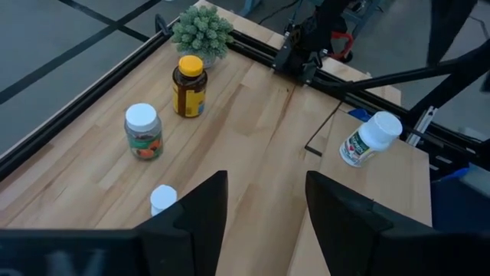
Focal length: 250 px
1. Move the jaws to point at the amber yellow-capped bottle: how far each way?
Left: 12.4 cm, up: 0.7 cm.
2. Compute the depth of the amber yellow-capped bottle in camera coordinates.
~48.8 cm.
